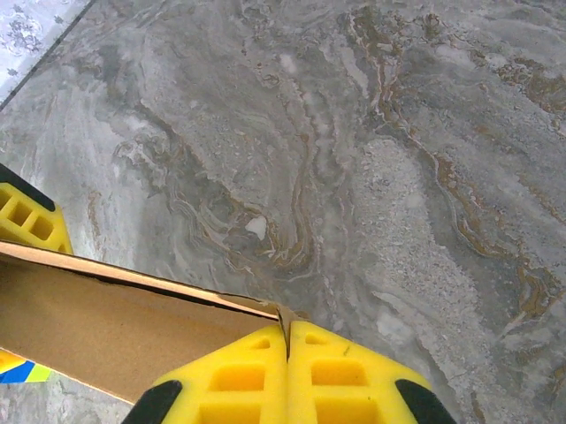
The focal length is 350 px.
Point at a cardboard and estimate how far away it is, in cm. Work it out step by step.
Pixel: (112, 327)
Endpoints: (121, 398), (149, 277)
Size in the image = √((149 - 121)² + (398 - 277)²) = 124 px
True size ≈ 4.4 cm
Depth = focal length · true size / size in the image = 350 · 4.4 / 124 = 12.4 cm
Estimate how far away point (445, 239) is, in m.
0.238
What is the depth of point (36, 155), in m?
0.462
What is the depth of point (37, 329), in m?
0.147
